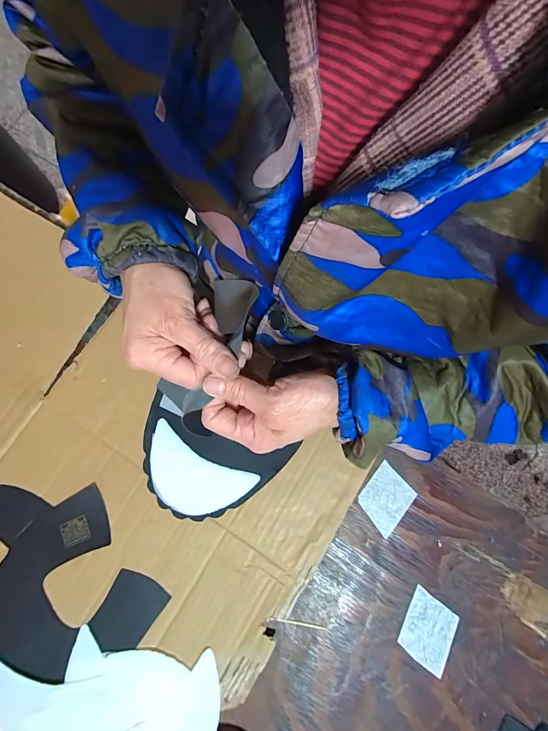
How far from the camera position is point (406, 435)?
0.229 metres

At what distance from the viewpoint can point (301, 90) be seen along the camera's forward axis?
145mm

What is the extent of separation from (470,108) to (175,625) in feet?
1.471

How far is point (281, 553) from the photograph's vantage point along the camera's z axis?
35.2 cm

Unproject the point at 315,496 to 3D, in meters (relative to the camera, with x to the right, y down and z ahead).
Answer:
(0.045, 0.142, 0.365)

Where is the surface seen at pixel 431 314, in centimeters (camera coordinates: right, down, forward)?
(8.6, -2.8, 18.3)

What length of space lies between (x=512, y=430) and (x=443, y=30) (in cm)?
23.8

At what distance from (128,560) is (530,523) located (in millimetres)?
432

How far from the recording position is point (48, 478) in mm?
378

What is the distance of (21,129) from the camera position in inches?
45.32

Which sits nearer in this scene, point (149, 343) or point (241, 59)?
point (241, 59)

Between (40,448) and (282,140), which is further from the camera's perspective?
(40,448)

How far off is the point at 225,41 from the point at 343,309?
0.124 metres

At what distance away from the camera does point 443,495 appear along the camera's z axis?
0.369m

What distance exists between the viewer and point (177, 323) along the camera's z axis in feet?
0.784

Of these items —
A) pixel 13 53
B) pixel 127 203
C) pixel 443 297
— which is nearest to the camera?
pixel 443 297

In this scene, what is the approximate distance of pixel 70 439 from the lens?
0.389 meters

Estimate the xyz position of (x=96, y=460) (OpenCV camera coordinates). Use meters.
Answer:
(-0.201, 0.107, 0.381)

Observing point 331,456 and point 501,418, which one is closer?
point 501,418

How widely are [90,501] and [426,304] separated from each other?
0.386 m

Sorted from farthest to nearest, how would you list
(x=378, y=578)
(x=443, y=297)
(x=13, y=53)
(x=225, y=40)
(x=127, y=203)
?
(x=13, y=53) > (x=378, y=578) > (x=127, y=203) > (x=443, y=297) > (x=225, y=40)

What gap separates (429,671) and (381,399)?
1.012 feet

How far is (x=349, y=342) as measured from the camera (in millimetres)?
214
